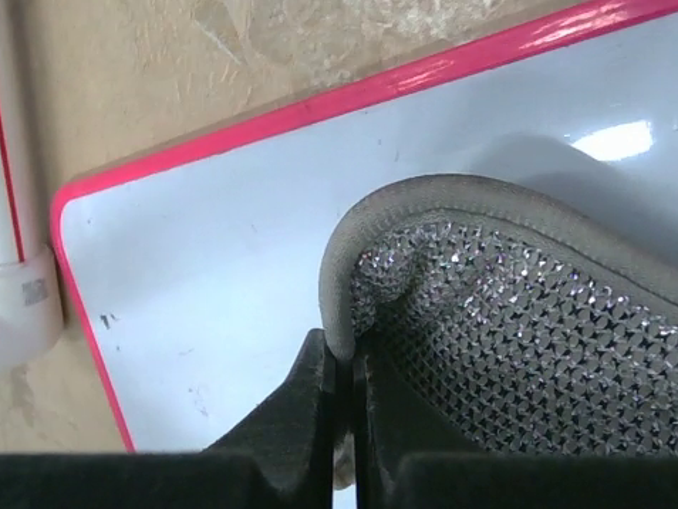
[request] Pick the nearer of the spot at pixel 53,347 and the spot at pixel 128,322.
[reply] spot at pixel 128,322
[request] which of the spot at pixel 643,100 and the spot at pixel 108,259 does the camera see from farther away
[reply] spot at pixel 108,259
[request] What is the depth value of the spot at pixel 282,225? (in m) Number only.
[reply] 0.168
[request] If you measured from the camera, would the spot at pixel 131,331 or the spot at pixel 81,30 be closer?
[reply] spot at pixel 81,30
